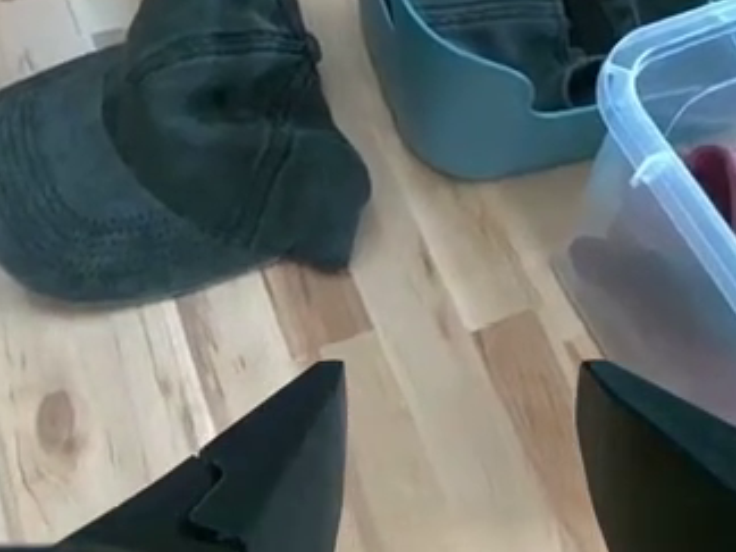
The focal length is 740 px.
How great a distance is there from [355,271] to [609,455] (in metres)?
0.299

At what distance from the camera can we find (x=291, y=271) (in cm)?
38.3

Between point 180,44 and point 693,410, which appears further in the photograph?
point 180,44

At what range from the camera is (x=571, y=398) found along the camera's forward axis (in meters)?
0.363

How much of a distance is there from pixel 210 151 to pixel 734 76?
241 mm

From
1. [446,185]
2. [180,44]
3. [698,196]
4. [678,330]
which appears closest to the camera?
[698,196]

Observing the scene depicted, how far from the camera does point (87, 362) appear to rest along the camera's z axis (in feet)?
1.171

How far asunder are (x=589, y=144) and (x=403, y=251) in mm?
116

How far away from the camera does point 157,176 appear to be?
35.4cm

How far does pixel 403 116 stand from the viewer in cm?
39.6

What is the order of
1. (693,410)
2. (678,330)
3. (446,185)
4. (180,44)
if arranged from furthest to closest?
(446,185) > (180,44) > (678,330) > (693,410)

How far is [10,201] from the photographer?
35.0 cm

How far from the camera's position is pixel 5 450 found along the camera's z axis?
0.337 metres

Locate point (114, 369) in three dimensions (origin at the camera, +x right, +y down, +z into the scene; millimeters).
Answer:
(-120, 44, 356)

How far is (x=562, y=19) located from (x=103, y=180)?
0.274m

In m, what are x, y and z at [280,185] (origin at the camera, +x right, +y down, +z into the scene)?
(-0.043, -0.045, 0.366)

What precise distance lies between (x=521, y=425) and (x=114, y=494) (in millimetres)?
190

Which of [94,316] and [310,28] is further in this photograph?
[310,28]

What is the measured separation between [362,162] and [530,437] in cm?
16.2

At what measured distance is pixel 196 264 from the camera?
37.3cm

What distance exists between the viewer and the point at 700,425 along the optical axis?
80mm

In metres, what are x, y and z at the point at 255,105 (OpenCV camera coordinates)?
(-0.056, -0.086, 0.374)

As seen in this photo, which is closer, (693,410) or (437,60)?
(693,410)
